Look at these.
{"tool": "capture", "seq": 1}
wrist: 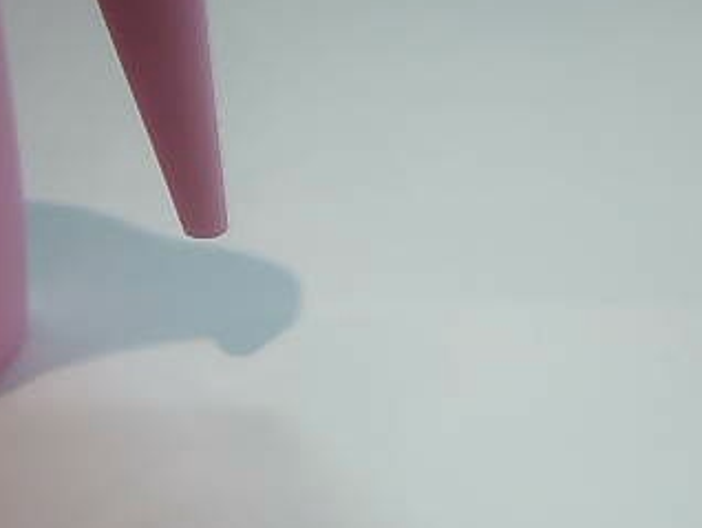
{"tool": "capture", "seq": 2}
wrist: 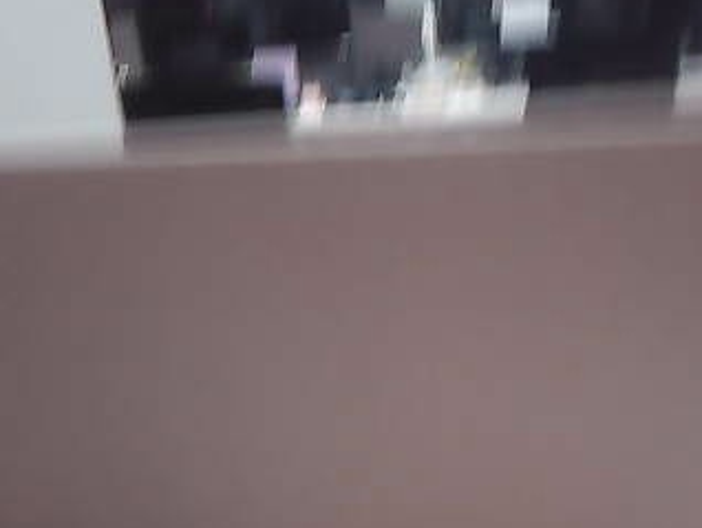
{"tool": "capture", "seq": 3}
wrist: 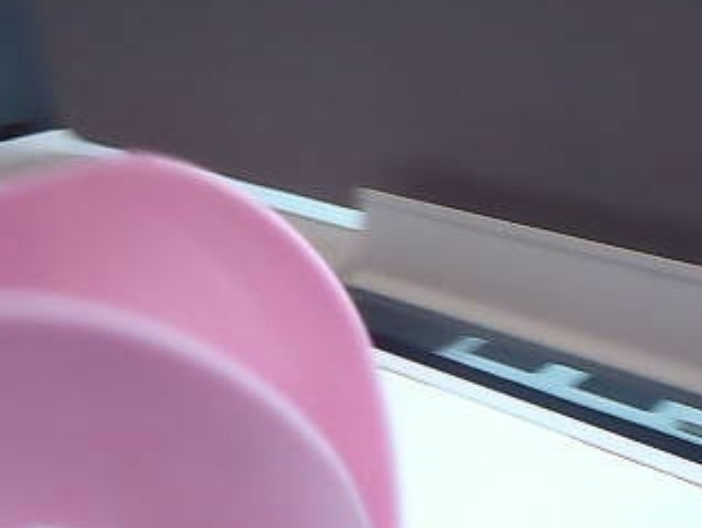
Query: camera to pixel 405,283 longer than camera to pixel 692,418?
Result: yes
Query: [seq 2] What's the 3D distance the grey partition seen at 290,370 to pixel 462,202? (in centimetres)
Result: approximately 14.5 cm
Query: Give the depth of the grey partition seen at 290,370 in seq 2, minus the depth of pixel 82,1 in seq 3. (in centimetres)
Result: -26.1 cm
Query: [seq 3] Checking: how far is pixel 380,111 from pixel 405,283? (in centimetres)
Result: approximately 11.7 cm
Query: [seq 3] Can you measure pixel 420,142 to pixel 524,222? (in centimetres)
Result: approximately 9.1 cm
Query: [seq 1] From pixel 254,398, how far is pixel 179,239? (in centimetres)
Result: approximately 10.4 cm
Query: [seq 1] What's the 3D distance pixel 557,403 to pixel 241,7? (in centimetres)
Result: approximately 38.4 cm
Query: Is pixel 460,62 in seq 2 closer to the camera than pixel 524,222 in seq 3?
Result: no
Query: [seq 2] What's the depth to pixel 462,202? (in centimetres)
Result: approximately 56.2 cm
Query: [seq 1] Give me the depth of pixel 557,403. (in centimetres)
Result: approximately 29.9 cm
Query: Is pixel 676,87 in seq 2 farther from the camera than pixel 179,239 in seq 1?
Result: yes
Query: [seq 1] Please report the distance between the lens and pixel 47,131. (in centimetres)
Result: approximately 49.4 cm
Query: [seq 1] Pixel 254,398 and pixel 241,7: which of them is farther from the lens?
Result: pixel 241,7
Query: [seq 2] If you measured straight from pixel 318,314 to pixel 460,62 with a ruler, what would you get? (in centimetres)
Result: approximately 303.2 cm
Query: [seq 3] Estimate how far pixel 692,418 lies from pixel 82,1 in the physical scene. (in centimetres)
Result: approximately 60.8 cm
